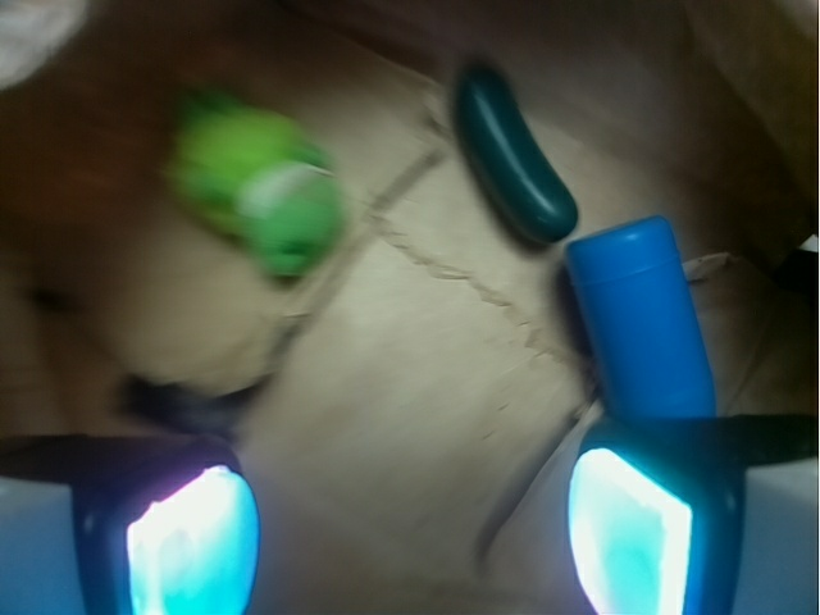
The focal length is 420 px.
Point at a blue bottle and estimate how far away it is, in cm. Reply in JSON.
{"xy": [641, 320], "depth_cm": 12.5}
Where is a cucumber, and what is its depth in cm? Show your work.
Pixel: (513, 154)
Endpoints: (460, 75), (555, 242)
Apparent span = √((555 - 460)² + (242 - 75)²) = 192 px
Real span ≈ 7.2 cm
Distance from the camera = focal length × real span / apparent span = 420 × 7.2 / 192 = 15.8 cm
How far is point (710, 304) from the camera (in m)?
0.15
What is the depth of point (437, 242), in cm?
16.6
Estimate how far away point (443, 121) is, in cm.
16.7
